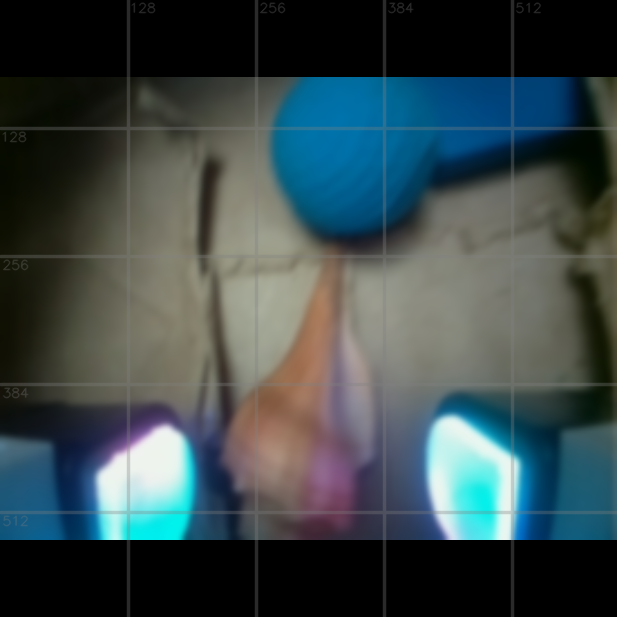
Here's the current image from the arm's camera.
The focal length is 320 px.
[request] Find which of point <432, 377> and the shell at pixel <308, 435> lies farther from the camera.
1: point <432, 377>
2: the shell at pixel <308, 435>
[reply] 1: point <432, 377>
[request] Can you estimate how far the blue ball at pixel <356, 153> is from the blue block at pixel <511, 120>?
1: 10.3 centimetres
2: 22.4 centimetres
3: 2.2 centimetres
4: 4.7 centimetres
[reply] 4: 4.7 centimetres
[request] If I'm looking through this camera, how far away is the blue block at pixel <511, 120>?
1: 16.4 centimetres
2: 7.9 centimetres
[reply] 2: 7.9 centimetres
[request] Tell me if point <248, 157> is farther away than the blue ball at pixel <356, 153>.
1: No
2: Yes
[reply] 2: Yes
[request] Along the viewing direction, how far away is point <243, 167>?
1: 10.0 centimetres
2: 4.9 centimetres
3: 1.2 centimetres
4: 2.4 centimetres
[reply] 1: 10.0 centimetres
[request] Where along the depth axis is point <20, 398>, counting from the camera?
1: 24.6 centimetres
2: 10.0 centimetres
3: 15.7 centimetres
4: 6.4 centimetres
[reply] 2: 10.0 centimetres
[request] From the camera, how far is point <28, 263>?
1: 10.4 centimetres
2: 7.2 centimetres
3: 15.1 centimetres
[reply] 1: 10.4 centimetres
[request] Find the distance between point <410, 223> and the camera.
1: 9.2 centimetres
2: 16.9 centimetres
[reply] 1: 9.2 centimetres
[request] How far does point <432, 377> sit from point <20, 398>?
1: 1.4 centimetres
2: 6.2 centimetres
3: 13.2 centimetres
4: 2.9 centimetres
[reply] 3: 13.2 centimetres
